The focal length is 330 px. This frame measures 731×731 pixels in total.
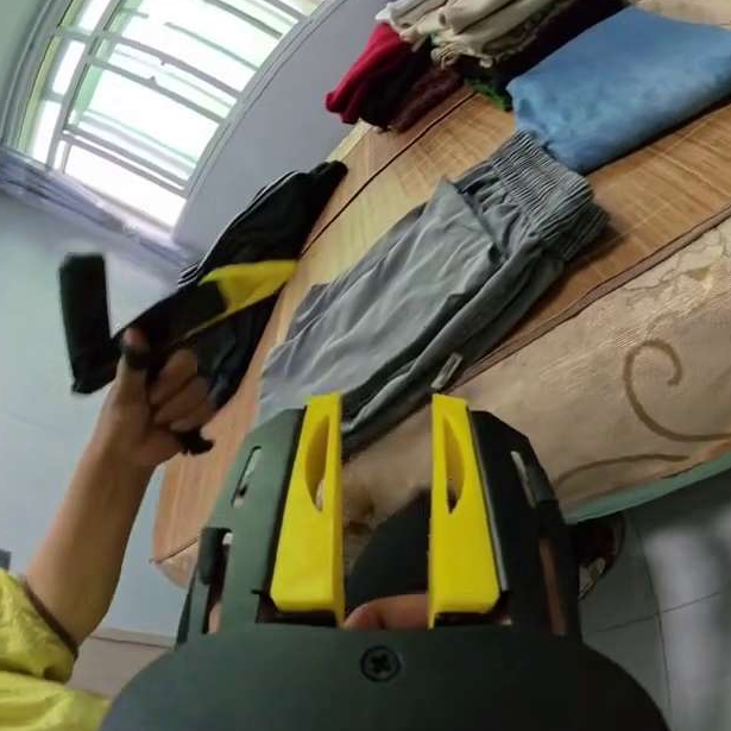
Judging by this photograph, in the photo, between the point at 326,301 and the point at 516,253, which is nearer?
the point at 516,253

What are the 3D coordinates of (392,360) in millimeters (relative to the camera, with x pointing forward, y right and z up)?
(352, 29, 6)

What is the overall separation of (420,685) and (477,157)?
614 mm

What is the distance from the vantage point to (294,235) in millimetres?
969

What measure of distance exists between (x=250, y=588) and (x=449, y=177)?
604 mm

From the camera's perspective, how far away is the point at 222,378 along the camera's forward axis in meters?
1.000

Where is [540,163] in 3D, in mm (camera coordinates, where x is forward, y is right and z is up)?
(291, 179, 222)

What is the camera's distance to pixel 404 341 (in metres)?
0.390

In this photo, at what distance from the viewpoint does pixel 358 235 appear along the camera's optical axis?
0.690 m

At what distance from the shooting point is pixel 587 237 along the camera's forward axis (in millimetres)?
229

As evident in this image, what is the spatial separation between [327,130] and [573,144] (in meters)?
1.759

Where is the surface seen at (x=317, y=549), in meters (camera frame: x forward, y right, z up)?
(0.064, -0.011, -0.040)

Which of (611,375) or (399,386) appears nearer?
(611,375)

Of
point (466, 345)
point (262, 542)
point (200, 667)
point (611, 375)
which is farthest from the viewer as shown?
point (466, 345)

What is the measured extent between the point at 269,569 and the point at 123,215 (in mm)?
2758

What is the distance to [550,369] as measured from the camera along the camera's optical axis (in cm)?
24.1

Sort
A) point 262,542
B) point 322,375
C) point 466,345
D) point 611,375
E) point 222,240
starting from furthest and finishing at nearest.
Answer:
point 222,240 → point 322,375 → point 466,345 → point 611,375 → point 262,542

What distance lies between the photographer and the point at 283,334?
79.6cm

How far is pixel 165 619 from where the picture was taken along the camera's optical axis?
4.056 ft

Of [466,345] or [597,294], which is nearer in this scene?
[597,294]

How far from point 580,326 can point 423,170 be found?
1.675 ft

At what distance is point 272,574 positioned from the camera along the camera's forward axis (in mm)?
60

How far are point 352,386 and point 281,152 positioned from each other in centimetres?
186.2
